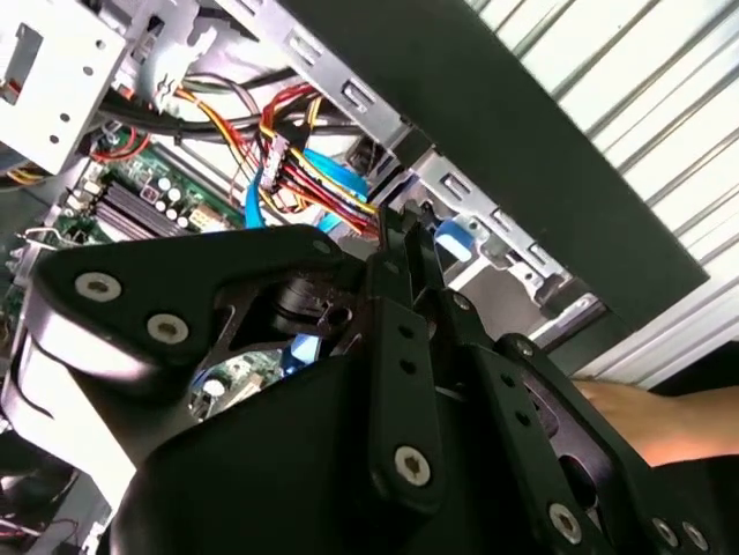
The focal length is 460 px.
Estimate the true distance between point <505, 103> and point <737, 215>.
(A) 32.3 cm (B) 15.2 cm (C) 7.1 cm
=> (A)
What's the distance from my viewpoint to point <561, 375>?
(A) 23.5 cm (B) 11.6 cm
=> (B)
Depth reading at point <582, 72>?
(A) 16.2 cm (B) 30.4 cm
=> (B)
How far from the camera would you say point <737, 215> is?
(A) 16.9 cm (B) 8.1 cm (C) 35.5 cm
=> (C)
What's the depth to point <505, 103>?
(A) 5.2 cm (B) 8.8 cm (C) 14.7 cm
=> (C)
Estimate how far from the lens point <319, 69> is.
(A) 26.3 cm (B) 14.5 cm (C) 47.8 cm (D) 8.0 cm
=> (B)
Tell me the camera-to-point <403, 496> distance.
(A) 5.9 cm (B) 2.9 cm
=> (A)
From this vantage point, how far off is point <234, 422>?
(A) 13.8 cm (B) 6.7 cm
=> (B)
